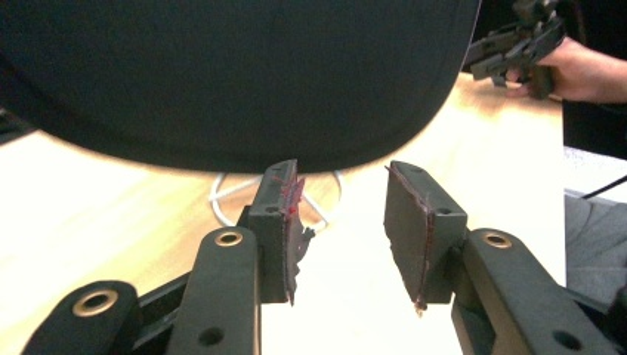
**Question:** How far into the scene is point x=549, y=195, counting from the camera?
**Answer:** 32.8 cm.

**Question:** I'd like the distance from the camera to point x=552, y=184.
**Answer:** 34.2 cm.

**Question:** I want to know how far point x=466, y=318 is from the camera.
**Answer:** 6.9 cm.

